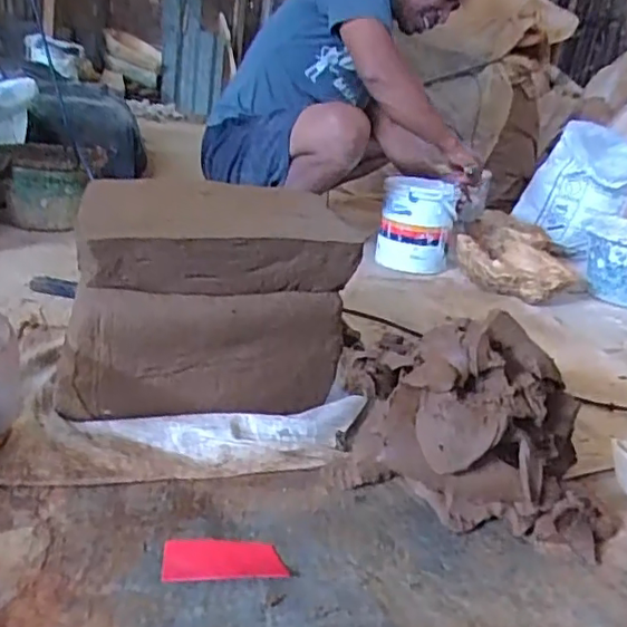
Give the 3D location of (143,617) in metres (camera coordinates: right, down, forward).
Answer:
(-0.139, 0.248, 0.539)

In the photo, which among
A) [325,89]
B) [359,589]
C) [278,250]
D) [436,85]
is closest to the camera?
[359,589]

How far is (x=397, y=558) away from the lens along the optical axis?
0.644 metres

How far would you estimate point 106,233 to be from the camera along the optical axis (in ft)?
2.300

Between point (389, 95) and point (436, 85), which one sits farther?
point (436, 85)

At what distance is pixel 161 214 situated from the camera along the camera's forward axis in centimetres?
77.2

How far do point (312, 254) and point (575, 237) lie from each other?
4.017ft

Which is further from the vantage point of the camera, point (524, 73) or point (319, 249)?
point (524, 73)

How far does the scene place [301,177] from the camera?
1392mm

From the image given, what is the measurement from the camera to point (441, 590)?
0.613 metres

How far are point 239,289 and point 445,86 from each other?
1660 millimetres

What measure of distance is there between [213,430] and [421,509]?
0.820ft

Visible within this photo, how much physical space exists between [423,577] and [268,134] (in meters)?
0.913

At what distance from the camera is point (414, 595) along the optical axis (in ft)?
1.975

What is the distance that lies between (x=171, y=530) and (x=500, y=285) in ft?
2.971

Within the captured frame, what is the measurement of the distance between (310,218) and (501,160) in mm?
1642

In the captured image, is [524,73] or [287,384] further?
[524,73]

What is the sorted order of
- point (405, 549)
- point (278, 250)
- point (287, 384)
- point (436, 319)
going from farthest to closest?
1. point (436, 319)
2. point (287, 384)
3. point (278, 250)
4. point (405, 549)

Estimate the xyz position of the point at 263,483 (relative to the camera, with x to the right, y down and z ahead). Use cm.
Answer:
(-5.4, 18.6, 72.2)

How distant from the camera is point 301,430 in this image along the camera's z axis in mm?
796

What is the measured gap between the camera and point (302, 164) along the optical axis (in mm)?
1350

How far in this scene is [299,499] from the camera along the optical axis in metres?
0.698

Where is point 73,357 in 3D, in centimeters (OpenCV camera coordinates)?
(-26.7, 4.9, 73.4)
